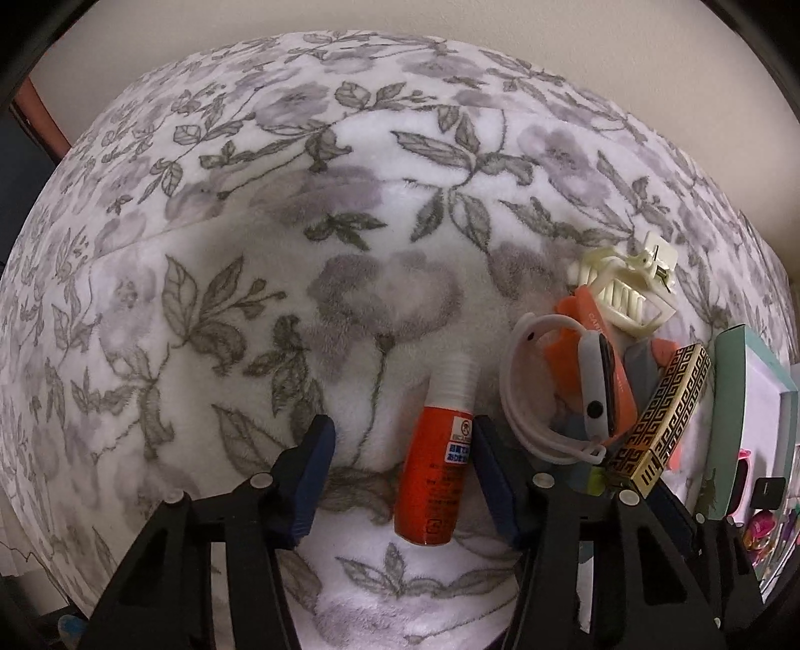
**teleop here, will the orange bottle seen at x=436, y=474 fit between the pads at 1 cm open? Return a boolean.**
False

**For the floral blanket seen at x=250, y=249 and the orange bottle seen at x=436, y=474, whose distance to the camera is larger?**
The floral blanket lies farther out.

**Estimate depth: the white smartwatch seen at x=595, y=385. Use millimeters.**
Approximately 83 mm.

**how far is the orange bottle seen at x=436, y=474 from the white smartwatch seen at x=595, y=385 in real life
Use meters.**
Best guess: 0.062 m.

